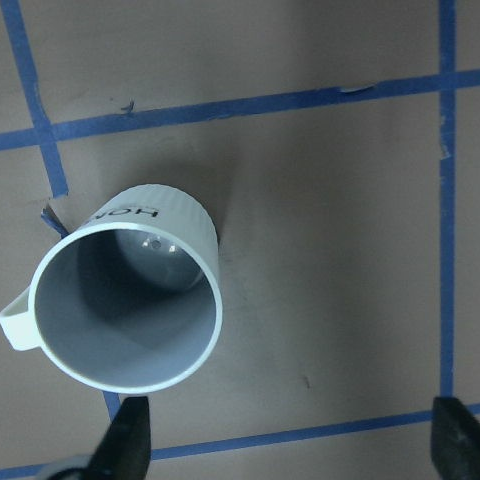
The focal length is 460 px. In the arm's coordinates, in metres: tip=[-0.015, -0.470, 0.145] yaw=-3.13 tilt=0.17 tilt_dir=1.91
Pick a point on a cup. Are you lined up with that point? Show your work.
Cup: at (121, 304)
Going straight down, the gripper lands at: (258, 266)
Gap right in the picture ≈ -0.086 m
Gap up in the picture ≈ -0.013 m
Picture right, in the arm's axes = (cos(yaw), sin(yaw)) = (cos(-3.13), sin(-3.13)) = (-1.000, -0.012)
Picture up, in the arm's axes = (-sin(yaw), cos(yaw)) = (0.012, -1.000)
Move = gap right × picture right + gap up × picture up = -0.086 × (-1.000, -0.012) + (-0.013) × (0.012, -1.000) = (0.086, 0.014) m
New position = tip + move = (-0.015, -0.470) + (0.086, 0.014) = (0.071, -0.456) m
Length of the move = √(0.086² + 0.014²) = 0.087 m
Lined up (within 0.02 m)? 0.087 ≥ 0.02, so no
